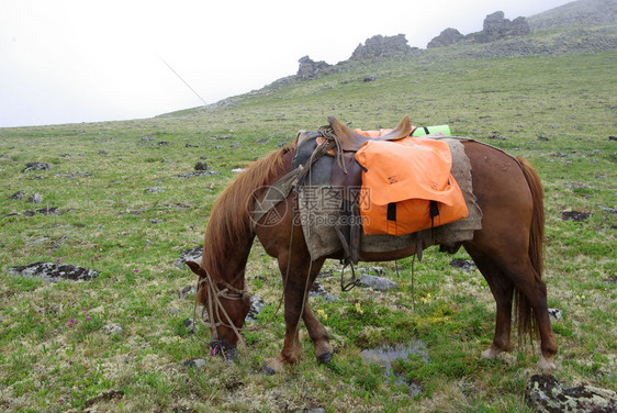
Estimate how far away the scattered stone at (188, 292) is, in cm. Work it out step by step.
Endpoints: (178, 294), (195, 290)
True size ≈ 33.0 cm
Size in the image = √((195 - 178)² + (294 - 290)²) = 17 px
Focal length ≈ 350 px
Depth = focal length × true size / size in the image = 350 × 33.0 / 17 = 679.4 cm
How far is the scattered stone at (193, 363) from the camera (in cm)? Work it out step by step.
Endpoints: (183, 363), (205, 363)
True size ≈ 28.1 cm
Size in the image = 205 - 183 = 22 px
Depth = focal length × true size / size in the image = 350 × 28.1 / 22 = 447.0 cm
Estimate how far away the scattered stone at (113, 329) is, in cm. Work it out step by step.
Endpoints: (102, 329), (122, 329)
True size ≈ 30.1 cm
Size in the image = 122 - 102 = 20 px
Depth = focal length × true size / size in the image = 350 × 30.1 / 20 = 526.8 cm
